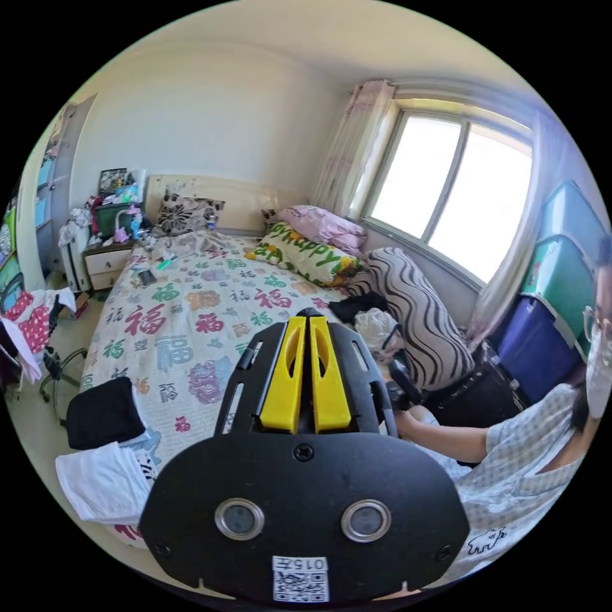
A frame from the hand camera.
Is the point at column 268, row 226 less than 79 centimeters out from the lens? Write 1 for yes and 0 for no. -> 0
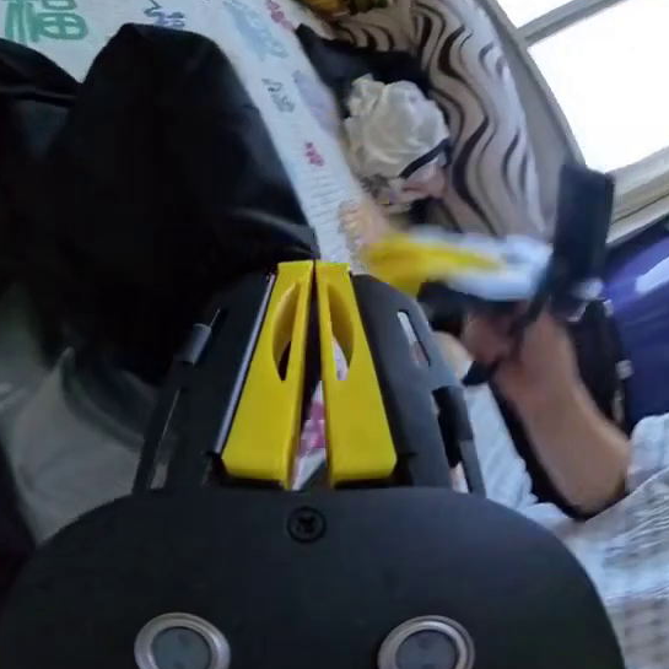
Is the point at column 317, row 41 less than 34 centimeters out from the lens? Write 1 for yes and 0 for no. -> 0
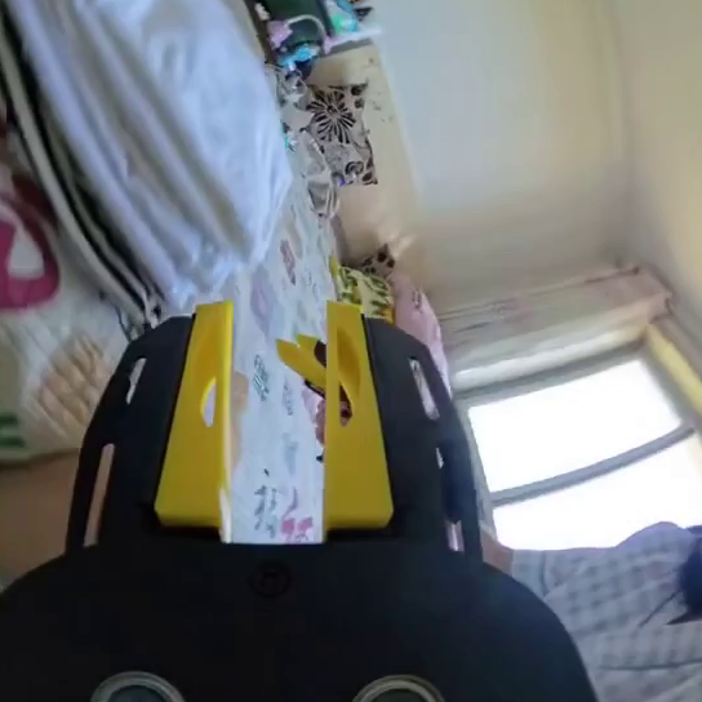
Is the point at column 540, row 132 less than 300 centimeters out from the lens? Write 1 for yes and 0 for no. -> 1
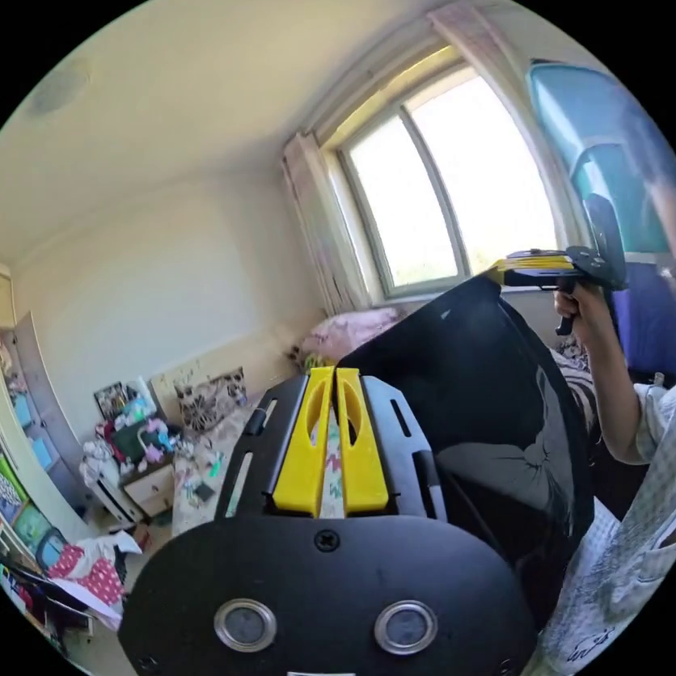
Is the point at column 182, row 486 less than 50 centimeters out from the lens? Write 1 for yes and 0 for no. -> 0
